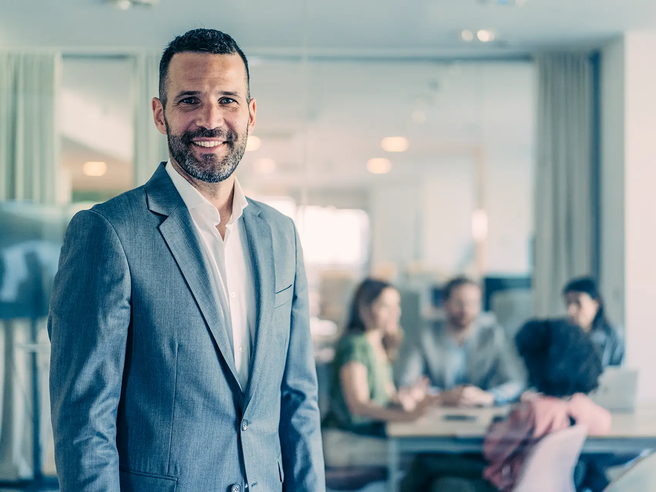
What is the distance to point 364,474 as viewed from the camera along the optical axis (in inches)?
115

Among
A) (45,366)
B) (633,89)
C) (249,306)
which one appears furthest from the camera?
(633,89)

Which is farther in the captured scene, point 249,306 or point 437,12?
point 437,12

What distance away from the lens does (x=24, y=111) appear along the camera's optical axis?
2.37 meters

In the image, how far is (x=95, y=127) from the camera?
2377 millimetres

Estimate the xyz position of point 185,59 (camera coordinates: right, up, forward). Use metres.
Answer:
(-0.36, 0.47, 1.57)

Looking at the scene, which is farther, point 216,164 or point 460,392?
point 460,392

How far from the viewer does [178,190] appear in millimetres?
1535

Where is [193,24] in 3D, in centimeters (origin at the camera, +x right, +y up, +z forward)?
(-48, 79, 224)

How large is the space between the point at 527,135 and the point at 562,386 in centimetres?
118

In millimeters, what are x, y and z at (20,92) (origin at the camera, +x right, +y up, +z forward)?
(-1146, 573, 2360)

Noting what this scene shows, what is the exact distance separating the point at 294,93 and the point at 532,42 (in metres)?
1.10

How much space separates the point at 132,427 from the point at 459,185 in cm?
202

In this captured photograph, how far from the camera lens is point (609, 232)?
281cm

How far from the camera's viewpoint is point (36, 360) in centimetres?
233

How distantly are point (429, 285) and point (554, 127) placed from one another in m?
0.94

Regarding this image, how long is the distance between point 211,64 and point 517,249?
1886mm

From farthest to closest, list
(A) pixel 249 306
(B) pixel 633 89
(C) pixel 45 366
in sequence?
1. (B) pixel 633 89
2. (C) pixel 45 366
3. (A) pixel 249 306

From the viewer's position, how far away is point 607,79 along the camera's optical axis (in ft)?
9.01

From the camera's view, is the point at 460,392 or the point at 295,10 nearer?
the point at 295,10

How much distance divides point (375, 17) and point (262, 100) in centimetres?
60

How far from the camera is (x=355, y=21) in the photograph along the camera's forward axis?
2612 millimetres

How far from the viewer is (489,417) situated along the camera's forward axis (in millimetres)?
2938
